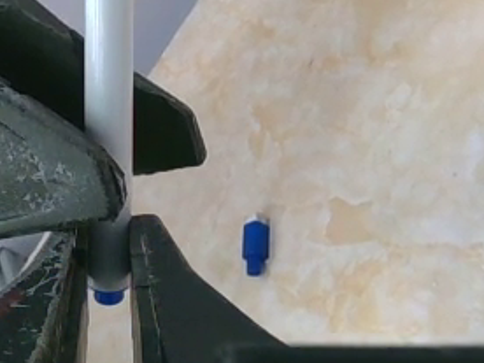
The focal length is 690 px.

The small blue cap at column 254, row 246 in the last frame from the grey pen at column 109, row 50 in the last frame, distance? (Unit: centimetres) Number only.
31.2
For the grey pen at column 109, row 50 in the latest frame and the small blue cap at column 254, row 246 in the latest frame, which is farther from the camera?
small blue cap
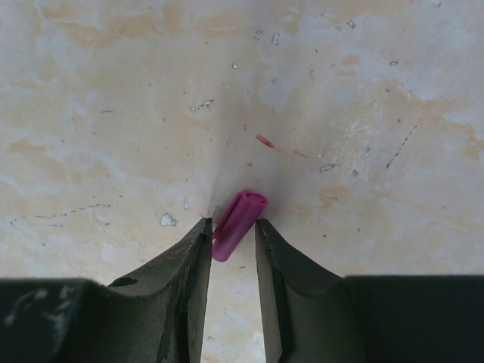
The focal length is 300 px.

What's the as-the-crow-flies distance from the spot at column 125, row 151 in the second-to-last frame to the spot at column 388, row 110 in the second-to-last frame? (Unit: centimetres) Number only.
30.1
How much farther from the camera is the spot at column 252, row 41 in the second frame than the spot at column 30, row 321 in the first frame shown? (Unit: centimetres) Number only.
2.8
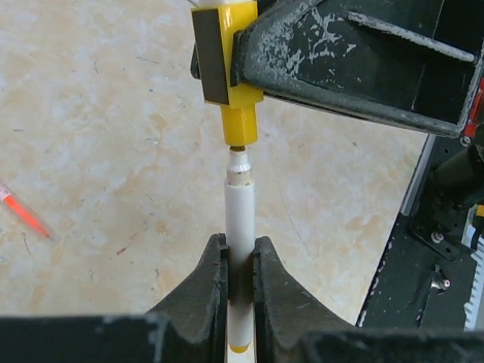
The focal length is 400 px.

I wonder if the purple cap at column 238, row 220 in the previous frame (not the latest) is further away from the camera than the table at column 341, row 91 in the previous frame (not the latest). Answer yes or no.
Yes
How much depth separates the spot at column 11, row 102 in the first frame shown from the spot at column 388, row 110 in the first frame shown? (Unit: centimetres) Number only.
29.2
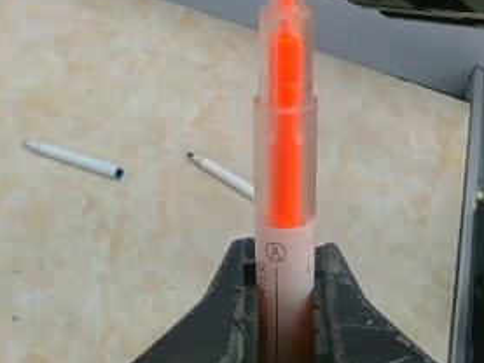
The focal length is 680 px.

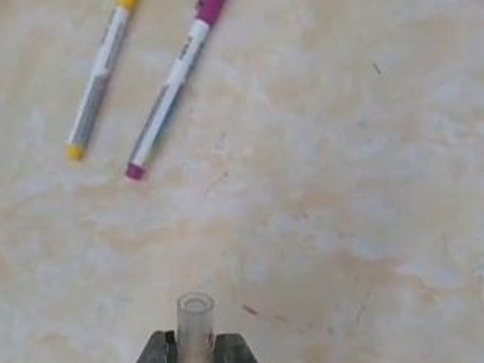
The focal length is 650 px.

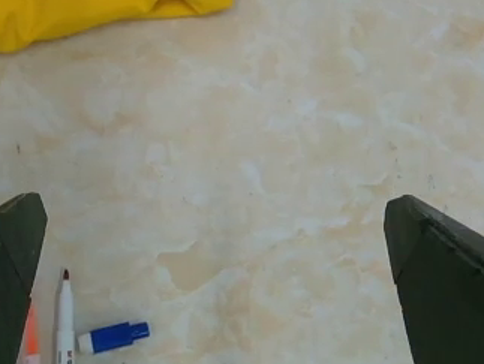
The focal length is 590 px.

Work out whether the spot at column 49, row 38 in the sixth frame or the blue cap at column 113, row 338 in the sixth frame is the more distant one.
spot at column 49, row 38 in the sixth frame
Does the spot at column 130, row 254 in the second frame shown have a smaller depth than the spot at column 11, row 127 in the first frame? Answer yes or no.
No
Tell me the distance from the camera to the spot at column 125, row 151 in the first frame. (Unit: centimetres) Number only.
13.2
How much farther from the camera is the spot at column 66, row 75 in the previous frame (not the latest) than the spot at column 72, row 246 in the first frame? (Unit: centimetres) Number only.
30.3
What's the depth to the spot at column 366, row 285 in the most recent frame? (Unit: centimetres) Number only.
39.4
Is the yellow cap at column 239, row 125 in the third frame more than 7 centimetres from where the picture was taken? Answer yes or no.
Yes
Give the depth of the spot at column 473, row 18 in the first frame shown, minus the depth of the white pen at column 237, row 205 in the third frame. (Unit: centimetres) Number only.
28.1
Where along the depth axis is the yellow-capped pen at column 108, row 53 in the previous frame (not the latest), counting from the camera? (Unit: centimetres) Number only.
40.8
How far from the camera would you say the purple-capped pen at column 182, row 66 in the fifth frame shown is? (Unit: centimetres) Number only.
38.4
